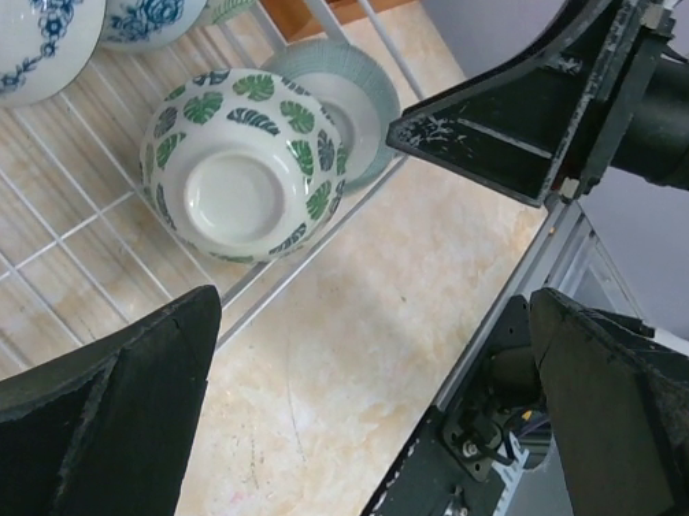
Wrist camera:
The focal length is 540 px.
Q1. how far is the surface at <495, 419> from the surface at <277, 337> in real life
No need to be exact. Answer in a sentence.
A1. I'd say 239 mm.

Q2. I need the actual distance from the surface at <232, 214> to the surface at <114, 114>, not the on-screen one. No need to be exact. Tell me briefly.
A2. Approximately 152 mm.

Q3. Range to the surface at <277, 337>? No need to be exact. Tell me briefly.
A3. 410 mm or so.

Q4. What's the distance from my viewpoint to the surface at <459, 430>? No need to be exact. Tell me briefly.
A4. Maybe 489 mm.

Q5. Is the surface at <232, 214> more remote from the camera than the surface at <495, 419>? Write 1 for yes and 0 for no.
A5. 0

